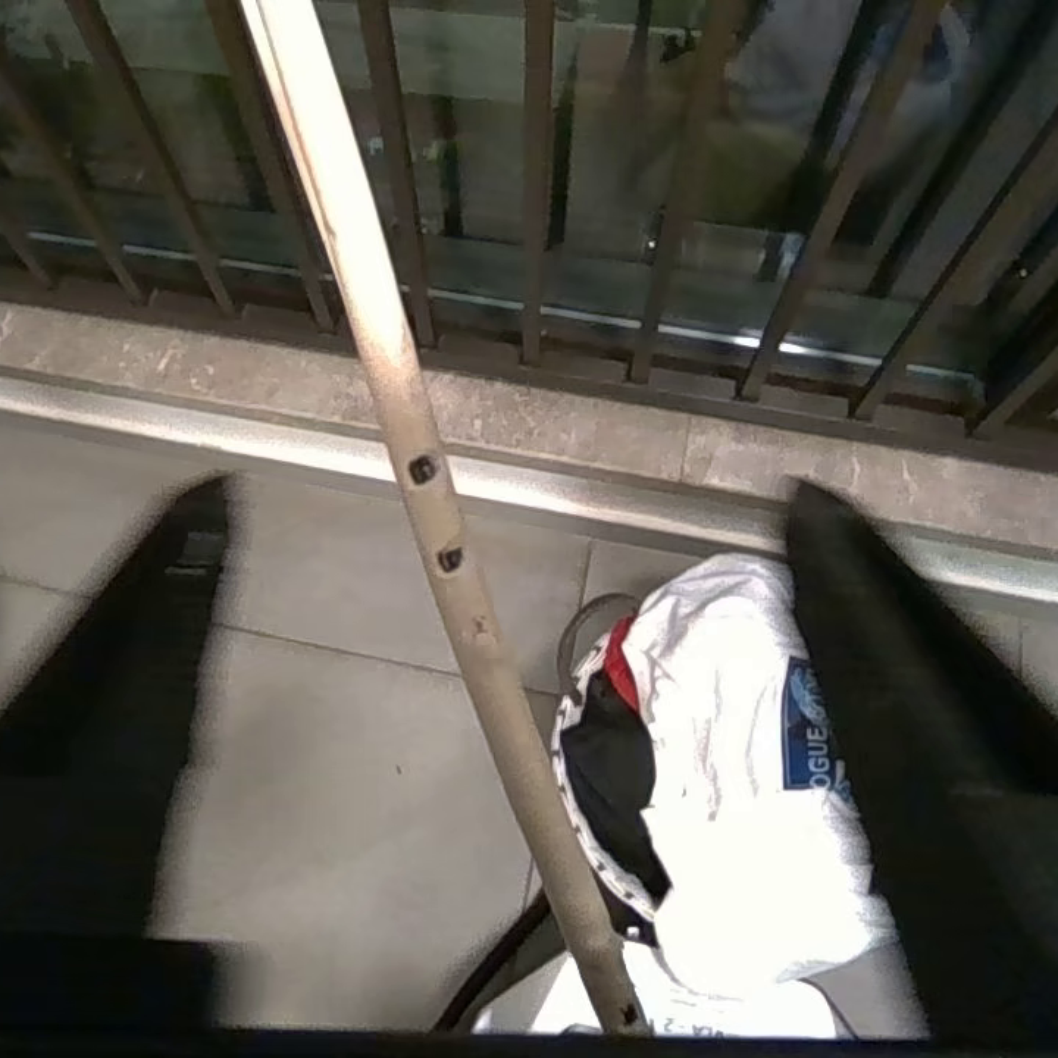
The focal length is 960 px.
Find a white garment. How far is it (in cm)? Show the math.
Position in the image: (772, 913)
Endpoints: (670, 582), (788, 979)
Size in pixels = √((788 - 670)² + (979 - 582)²) = 414 px
Actual size ≈ 39.9 cm
Distance = focal length × actual size / size in pixels = 960 × 39.9 / 414 = 92.5 cm
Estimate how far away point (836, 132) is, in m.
0.753
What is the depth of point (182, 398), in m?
1.268
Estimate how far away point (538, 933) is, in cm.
124.0
